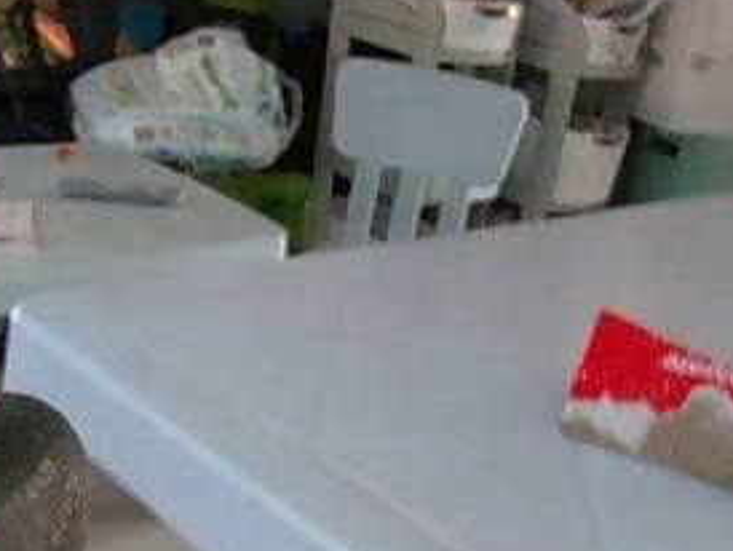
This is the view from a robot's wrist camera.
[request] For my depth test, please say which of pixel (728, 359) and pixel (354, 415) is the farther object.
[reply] Pixel (728, 359).
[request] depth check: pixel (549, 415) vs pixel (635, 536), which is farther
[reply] Pixel (549, 415).
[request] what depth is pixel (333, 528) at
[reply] About 365 millimetres.
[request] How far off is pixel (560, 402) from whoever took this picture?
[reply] About 491 millimetres.
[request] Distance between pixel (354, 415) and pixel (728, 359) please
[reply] About 245 millimetres.
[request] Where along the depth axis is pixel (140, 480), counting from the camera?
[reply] About 428 millimetres.
